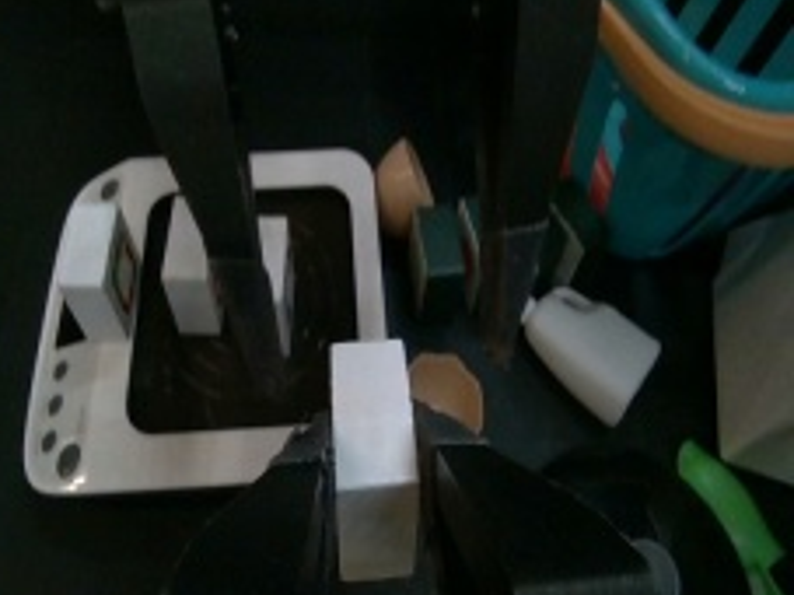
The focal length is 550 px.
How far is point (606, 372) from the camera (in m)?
0.283
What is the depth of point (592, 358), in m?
0.288
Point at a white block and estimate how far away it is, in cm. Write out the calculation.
Pixel: (99, 260)
Edge pixels: (57, 273), (138, 273)
Size in pixels = 138 - 57 = 81 px
Real size ≈ 4.1 cm
Depth = focal length × real size / size in pixels = 550 × 4.1 / 81 = 27.8 cm
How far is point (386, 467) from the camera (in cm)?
12.1
